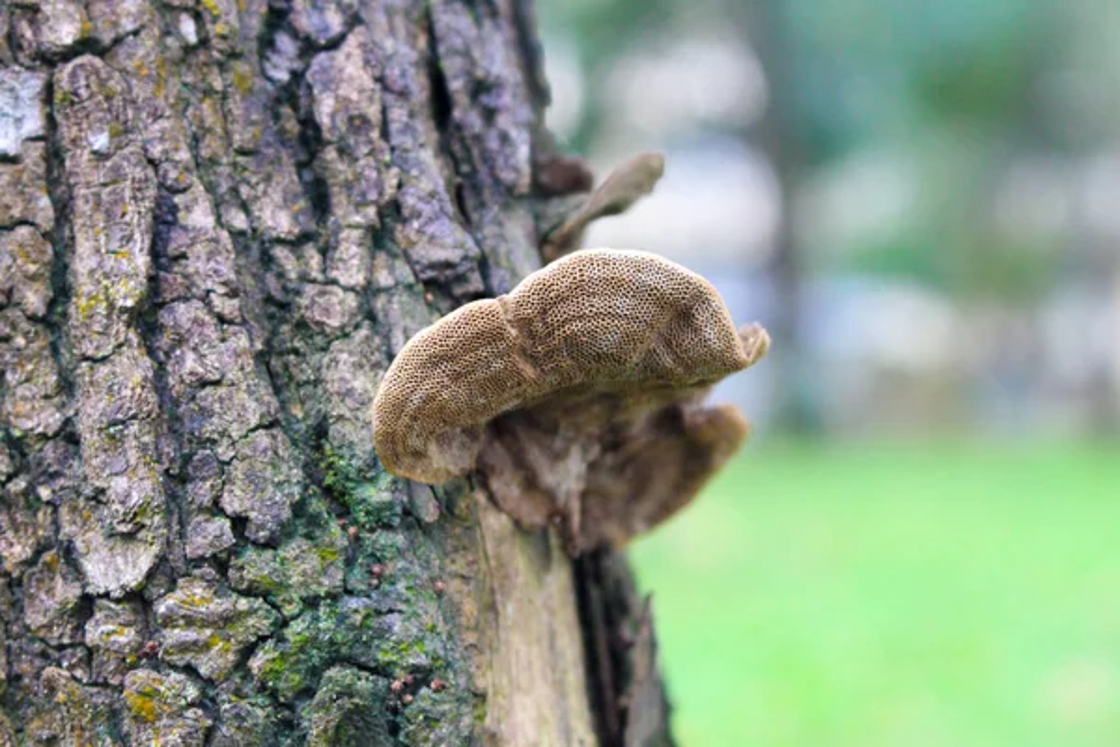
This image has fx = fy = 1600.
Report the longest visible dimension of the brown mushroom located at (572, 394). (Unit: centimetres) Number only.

10.5

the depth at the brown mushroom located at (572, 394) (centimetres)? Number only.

43.9

